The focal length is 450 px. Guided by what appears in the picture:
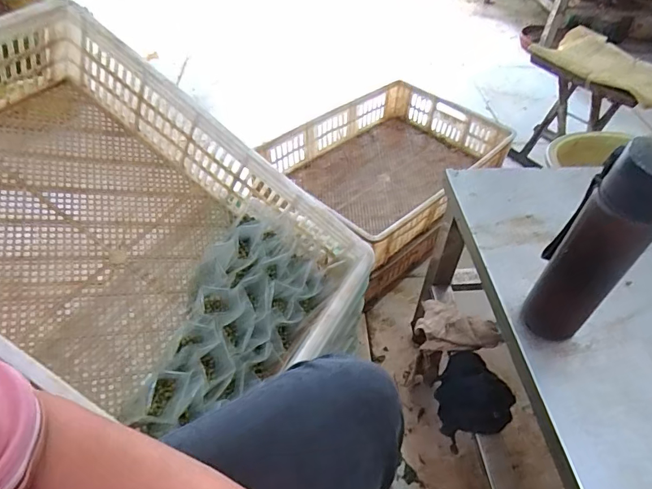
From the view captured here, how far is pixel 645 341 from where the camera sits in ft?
1.665

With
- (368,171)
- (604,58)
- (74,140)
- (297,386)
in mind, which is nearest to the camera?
(297,386)

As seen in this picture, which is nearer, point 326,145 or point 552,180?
point 552,180

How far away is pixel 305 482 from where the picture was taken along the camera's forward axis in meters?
0.366

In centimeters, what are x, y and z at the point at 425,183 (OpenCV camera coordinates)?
(25.9, -15.9, 116.8)

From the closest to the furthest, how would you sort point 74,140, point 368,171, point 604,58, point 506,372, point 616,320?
point 616,320, point 74,140, point 506,372, point 368,171, point 604,58

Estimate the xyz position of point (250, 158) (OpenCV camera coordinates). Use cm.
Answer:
(-12.2, -14.2, 74.9)

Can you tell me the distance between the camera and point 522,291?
1.811 ft

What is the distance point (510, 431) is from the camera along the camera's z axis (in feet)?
2.830

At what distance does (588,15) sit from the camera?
199.6 cm

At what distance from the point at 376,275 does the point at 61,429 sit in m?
0.742

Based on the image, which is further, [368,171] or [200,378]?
[368,171]

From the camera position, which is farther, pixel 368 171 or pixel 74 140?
pixel 368 171

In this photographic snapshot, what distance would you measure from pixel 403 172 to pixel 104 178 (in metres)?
0.717

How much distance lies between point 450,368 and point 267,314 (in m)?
0.314

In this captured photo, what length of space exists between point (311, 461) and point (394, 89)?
4.004 feet

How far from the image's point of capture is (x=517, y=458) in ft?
2.719

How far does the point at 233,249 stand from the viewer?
70.9cm

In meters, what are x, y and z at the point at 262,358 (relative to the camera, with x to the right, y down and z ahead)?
(-0.091, 0.162, 0.650)

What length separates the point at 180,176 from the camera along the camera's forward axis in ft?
2.802

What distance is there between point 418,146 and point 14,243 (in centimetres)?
98.2

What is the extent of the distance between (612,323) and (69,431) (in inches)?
21.88

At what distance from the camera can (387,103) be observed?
140.7 cm
